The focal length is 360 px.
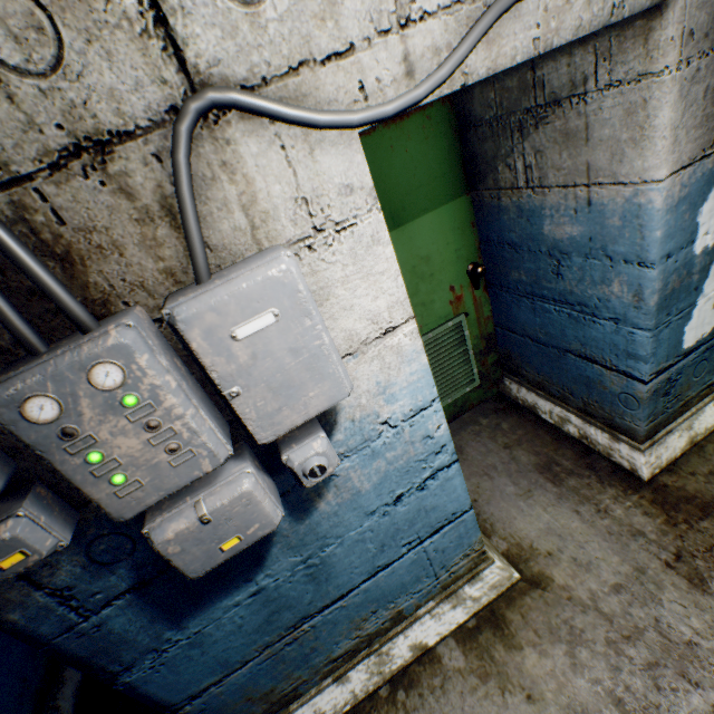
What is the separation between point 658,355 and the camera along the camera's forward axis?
1.74 m

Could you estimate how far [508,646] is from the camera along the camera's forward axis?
5.39 feet

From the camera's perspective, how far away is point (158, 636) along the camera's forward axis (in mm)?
1175

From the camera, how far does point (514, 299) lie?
2350 mm

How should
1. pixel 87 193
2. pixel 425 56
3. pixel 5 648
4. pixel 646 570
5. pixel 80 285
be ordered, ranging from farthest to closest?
pixel 5 648
pixel 646 570
pixel 425 56
pixel 80 285
pixel 87 193

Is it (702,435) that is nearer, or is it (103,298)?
(103,298)

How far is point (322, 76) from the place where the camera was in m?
0.77

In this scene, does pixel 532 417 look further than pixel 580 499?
Yes

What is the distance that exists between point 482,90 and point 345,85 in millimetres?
1386

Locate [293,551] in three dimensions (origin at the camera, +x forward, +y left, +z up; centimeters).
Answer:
(127, 22, -69)

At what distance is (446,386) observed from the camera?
106 inches

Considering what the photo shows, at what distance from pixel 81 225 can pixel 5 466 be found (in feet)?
1.84

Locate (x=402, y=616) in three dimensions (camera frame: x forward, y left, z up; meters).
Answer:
(1.70, -0.22, -1.24)

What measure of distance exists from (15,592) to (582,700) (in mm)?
2016

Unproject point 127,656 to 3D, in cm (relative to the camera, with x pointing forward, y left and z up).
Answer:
(116, 74, -97)

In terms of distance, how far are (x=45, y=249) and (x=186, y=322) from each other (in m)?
0.32

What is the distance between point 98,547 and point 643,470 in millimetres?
2530

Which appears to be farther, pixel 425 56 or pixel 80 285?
pixel 425 56

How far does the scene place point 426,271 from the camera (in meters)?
2.28

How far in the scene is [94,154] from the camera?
67 centimetres

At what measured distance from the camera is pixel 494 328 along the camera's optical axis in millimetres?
2684

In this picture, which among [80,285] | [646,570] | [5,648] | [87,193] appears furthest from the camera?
[5,648]

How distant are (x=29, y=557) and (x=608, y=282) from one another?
226 centimetres
